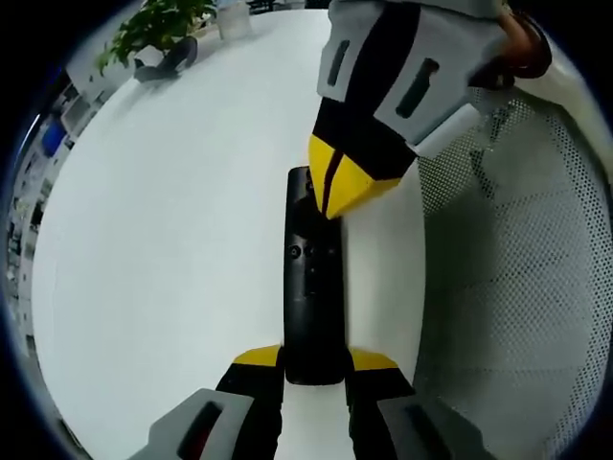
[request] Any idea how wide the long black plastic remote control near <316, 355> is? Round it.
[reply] About 4 cm
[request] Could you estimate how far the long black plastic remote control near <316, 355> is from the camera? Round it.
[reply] About 11 cm
